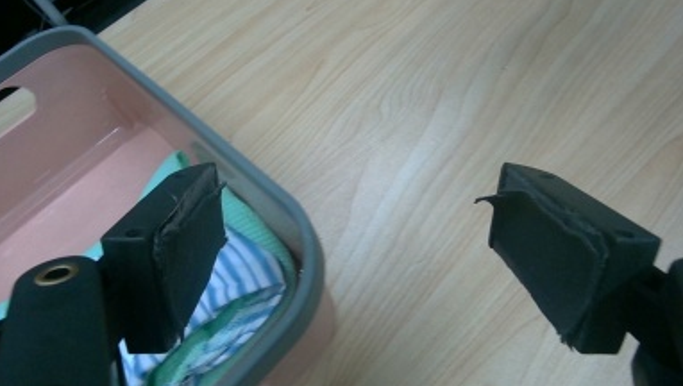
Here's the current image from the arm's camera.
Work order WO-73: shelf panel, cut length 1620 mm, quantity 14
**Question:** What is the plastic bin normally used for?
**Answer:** Storing or carrying items

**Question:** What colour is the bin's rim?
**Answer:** Grey

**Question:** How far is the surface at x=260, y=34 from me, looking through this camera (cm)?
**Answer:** 35.3 centimeters

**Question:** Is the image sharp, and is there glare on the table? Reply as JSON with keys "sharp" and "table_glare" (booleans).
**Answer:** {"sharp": false, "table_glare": true}

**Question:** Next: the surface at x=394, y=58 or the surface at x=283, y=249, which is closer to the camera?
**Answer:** the surface at x=283, y=249

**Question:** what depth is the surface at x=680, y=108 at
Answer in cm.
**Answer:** 24.2 centimeters

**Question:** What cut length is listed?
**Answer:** 1620 mm

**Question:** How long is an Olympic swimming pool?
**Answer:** 50 metres

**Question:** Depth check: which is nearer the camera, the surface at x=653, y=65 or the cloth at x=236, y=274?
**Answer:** the cloth at x=236, y=274

